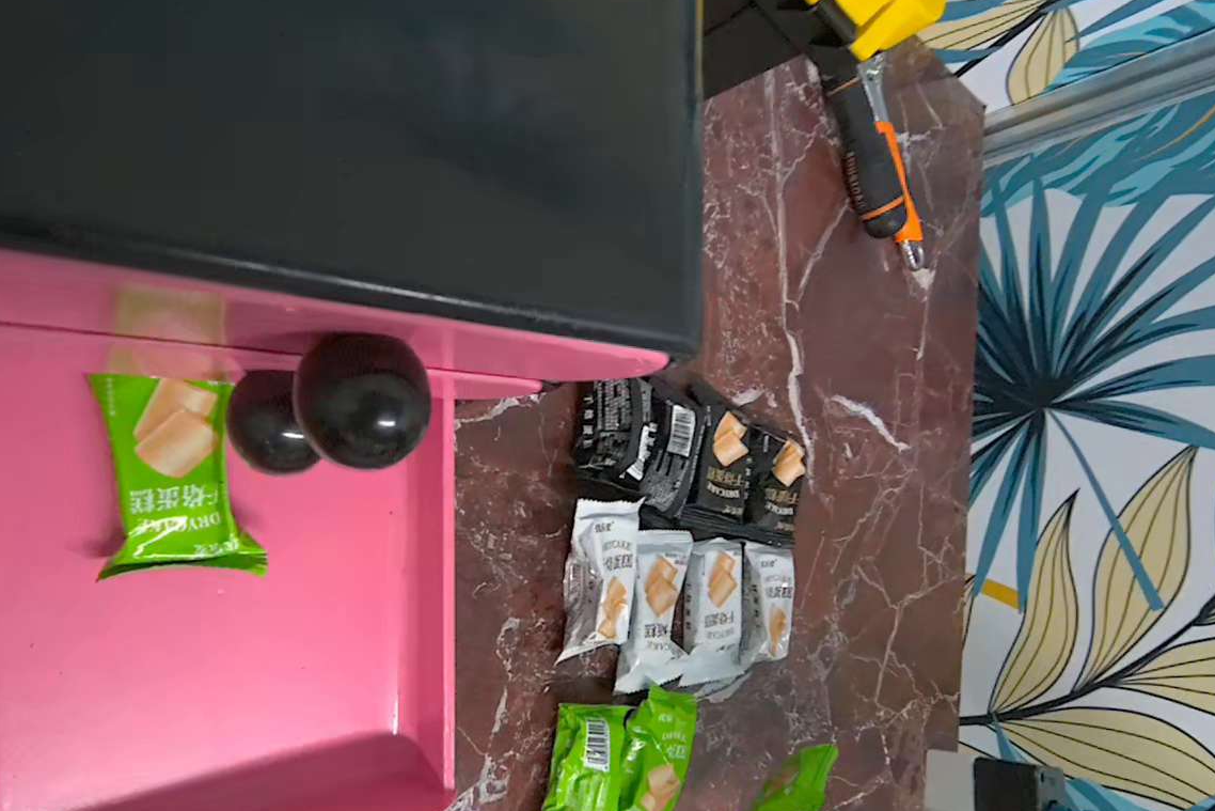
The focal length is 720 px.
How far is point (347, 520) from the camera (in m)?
0.31
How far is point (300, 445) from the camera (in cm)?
20.7
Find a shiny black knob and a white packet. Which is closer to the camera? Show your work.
Shiny black knob: pixel (361, 379), depth ≈ 15.5 cm
White packet: pixel (602, 527), depth ≈ 37.8 cm
Compare the depths: 15.5 < 37.8
Closer: shiny black knob
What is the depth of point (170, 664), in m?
0.27
